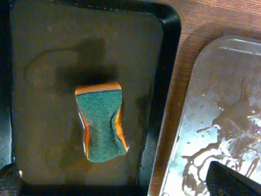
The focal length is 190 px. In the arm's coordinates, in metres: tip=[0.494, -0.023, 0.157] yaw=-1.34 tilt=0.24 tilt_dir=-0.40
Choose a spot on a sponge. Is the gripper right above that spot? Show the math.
Sponge: pixel (101, 122)
Spot straight below the gripper: (98, 105)
Error right in the picture ≈ 0.003 m
Error up in the picture ≈ -0.022 m
Picture right, in the arm's axes = (cos(yaw), sin(yaw)) = (cos(-1.34), sin(-1.34)) = (0.229, -0.973)
Picture up, in the arm's axes = (-sin(yaw), cos(yaw)) = (0.973, 0.229)
Move = error right × picture right + error up × picture up = 0.003 × (0.229, -0.973) + (-0.022) × (0.973, 0.229) = (-0.021, -0.008) m
Goal = tip + move = (0.494, -0.023) + (-0.021, -0.008) = (0.473, -0.031) m
Distance to move = √((-0.021)² + (-0.008)²) = 0.022 m
Lined up (within 0.02 m)? 0.022 ≥ 0.02, so no
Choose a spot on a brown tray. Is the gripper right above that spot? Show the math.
Brown tray: pixel (231, 105)
Spot straight below the gripper: (98, 105)
Error right in the picture ≈ 0.200 m
Error up in the picture ≈ -0.016 m
Picture right, in the arm's axes = (cos(yaw), sin(yaw)) = (cos(-1.34), sin(-1.34)) = (0.229, -0.973)
Picture up, in the arm's axes = (-sin(yaw), cos(yaw)) = (0.973, 0.229)
Move = error right × picture right + error up × picture up = 0.200 × (0.229, -0.973) + (-0.016) × (0.973, 0.229) = (0.030, -0.198) m
Goal = tip + move = (0.494, -0.023) + (0.030, -0.198) = (0.524, -0.221) m
Distance to move = √(0.030² + (-0.198)²) = 0.200 m
Lined up (within 0.02 m)? 0.200 ≥ 0.02, so no
